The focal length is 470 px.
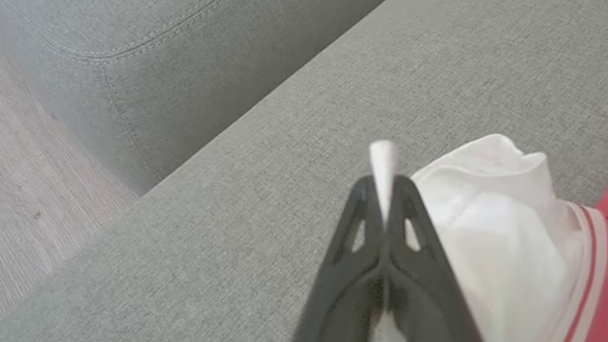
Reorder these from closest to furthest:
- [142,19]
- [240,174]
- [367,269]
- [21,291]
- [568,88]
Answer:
[367,269] < [568,88] < [240,174] < [142,19] < [21,291]

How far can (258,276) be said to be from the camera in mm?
228

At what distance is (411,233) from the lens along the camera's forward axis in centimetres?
9.0

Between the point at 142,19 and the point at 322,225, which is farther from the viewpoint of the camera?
the point at 142,19

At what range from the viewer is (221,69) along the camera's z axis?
0.43 m

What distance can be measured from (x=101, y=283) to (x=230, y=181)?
8.2 cm

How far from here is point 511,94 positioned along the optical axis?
23.8cm

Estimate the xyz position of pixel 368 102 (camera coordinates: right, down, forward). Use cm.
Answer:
(3.7, -4.0, 27.0)

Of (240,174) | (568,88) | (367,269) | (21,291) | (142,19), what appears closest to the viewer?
(367,269)

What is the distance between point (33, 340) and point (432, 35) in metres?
0.28

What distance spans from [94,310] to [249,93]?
25.4cm

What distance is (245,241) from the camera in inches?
9.48

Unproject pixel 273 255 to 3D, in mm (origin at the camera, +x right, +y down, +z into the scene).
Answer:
(-14, 40, 231)

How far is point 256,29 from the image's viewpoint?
0.44 metres

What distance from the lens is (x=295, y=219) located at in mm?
238

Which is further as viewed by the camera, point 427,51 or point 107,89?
point 107,89

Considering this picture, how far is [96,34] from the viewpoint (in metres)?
0.41

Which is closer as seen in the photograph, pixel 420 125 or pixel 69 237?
pixel 420 125

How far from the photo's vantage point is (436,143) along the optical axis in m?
0.24

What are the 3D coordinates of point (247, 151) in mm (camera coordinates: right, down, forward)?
(-32, -12, 283)

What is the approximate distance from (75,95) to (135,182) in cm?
10.0

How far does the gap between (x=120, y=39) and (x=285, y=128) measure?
0.21 meters

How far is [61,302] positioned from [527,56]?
287mm
